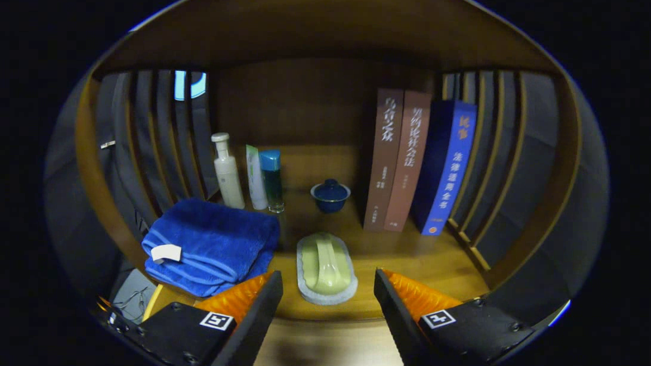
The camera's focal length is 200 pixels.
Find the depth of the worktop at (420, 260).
Around 254mm.

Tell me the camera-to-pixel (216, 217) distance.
Around 256mm.

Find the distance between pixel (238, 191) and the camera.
Around 373mm.

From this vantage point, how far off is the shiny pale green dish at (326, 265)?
Around 201mm.

